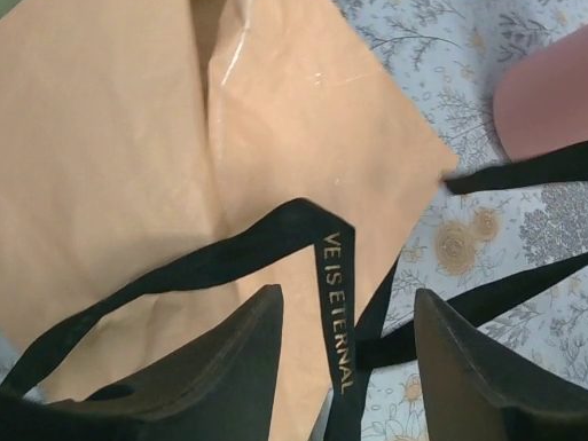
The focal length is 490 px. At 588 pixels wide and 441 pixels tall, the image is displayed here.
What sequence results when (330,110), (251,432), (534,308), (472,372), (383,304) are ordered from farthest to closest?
(534,308)
(383,304)
(330,110)
(251,432)
(472,372)

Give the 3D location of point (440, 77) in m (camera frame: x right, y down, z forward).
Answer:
(0.128, -0.125, 0.420)

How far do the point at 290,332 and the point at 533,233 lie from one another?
0.274 metres

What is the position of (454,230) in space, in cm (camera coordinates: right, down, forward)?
(13.3, 0.9, 39.5)

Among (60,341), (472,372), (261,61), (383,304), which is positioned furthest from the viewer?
(383,304)

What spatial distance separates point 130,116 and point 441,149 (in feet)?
0.667

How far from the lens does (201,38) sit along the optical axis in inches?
10.03

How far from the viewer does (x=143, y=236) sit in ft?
0.677

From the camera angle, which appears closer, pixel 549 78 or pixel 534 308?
pixel 549 78

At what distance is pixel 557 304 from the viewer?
1.393ft

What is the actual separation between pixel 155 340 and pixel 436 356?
0.137 m

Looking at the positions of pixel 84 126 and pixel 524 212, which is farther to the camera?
pixel 524 212

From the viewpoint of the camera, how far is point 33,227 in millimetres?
205

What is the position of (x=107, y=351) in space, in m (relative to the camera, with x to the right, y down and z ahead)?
(-0.074, 0.053, 0.206)

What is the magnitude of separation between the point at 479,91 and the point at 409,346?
0.243 meters

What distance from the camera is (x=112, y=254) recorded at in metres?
0.205

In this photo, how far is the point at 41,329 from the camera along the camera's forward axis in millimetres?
206

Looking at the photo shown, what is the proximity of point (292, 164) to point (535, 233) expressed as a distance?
0.277m

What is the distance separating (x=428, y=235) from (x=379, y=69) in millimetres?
143

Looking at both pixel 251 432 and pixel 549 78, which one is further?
pixel 549 78

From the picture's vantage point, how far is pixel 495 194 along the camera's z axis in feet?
1.378

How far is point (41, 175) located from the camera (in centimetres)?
20.4

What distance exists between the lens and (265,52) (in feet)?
0.870
